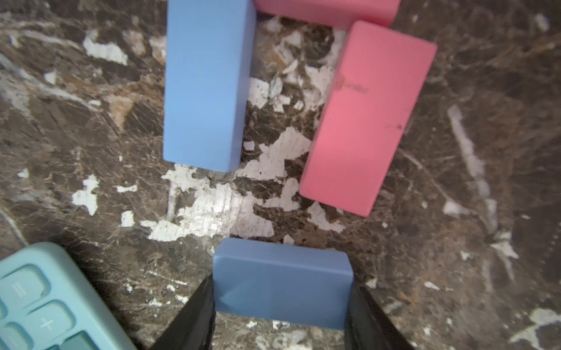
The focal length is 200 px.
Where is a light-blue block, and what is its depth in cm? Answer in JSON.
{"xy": [281, 282], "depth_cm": 8.5}
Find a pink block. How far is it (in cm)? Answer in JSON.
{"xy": [386, 60], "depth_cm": 6.7}
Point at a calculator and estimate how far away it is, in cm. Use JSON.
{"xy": [55, 315], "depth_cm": 10.5}
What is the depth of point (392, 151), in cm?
7.3
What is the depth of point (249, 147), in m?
0.09
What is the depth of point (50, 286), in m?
0.10
